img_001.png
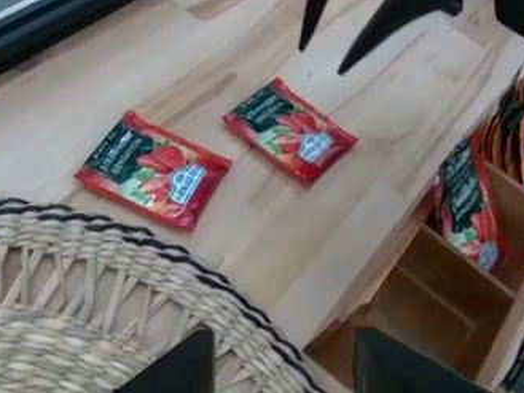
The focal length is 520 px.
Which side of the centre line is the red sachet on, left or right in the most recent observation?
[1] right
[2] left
[2] left
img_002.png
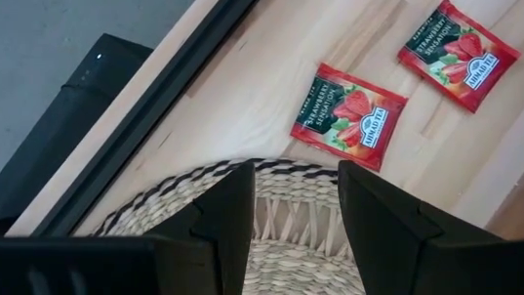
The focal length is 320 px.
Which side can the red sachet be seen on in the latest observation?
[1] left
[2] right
[2] right
